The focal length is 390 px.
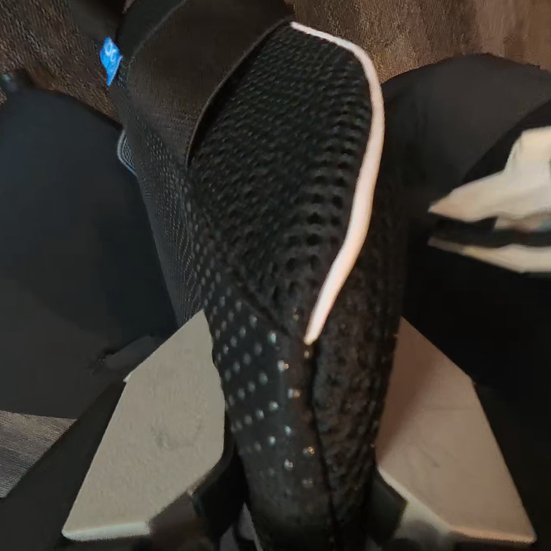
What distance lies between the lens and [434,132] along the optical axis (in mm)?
436

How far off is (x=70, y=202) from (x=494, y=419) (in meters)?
0.66

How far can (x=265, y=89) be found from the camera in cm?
9.5

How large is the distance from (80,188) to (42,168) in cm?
5.0

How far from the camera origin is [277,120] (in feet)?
0.29

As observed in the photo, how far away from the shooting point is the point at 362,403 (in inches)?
2.48

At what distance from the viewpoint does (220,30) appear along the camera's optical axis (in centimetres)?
10.9

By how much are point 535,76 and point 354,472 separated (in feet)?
1.61

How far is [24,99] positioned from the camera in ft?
1.90

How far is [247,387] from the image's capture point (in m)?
0.07

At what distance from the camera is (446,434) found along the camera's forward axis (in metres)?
0.07

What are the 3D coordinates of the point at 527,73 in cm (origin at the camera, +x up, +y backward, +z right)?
(20.0, -42.3, 26.0)

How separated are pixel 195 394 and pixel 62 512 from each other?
33 mm

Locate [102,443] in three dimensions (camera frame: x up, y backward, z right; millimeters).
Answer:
(-34, -75, -34)

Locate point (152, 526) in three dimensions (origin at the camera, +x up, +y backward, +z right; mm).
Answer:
(-41, -59, -19)

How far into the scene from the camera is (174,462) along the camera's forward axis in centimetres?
7.0
